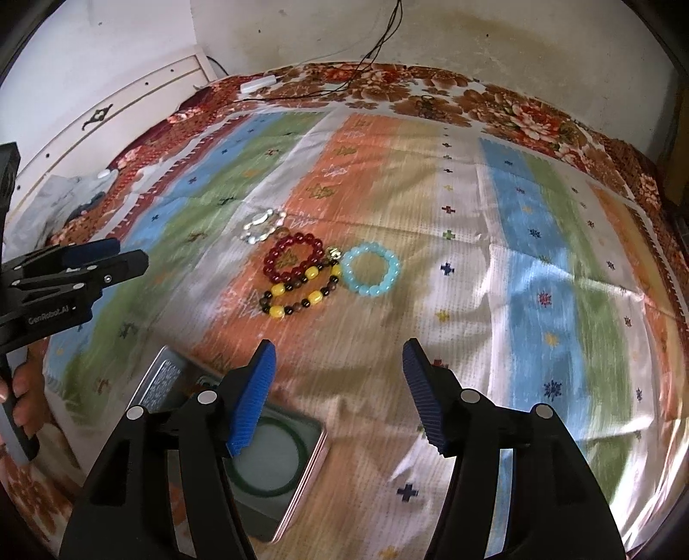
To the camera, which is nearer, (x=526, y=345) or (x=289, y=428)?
(x=289, y=428)

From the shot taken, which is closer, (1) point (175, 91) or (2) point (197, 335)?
(2) point (197, 335)

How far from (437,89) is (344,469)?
37.24 inches

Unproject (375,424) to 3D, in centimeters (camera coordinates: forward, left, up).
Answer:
(18.8, -2.6, -11.3)

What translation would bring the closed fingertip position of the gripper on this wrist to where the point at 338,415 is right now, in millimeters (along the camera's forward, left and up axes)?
(67, 5, -72)

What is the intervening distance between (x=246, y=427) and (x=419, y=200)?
13.87 inches

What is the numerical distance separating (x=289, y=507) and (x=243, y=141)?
638 millimetres

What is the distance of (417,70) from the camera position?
2.202 feet

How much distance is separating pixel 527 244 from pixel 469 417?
0.33m

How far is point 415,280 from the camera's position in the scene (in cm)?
27.6

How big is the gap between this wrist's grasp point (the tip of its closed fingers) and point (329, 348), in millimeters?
112

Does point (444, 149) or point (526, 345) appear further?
point (444, 149)

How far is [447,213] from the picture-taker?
0.34 metres

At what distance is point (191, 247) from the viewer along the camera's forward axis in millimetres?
319

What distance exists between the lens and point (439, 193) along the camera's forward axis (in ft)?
1.20

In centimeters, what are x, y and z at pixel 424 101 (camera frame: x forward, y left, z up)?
(61.6, -23.6, 52.8)

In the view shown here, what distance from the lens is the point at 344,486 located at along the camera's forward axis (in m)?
0.16

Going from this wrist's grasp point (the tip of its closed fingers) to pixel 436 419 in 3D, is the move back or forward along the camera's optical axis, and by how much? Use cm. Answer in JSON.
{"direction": "back", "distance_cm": 5.6}

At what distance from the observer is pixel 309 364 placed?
23.0 cm

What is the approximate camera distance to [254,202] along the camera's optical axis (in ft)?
1.21

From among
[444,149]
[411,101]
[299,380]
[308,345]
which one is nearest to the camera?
[299,380]

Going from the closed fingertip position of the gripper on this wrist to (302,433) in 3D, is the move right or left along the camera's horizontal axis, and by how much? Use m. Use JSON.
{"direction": "left", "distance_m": 0.034}

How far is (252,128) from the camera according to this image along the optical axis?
1.824ft

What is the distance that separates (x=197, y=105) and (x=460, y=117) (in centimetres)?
91.2

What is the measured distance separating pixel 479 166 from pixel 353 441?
0.49 meters

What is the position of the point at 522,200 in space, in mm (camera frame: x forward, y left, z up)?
(360, -306, 139)

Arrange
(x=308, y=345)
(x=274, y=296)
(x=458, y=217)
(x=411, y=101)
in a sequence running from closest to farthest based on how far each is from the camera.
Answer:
1. (x=308, y=345)
2. (x=274, y=296)
3. (x=458, y=217)
4. (x=411, y=101)
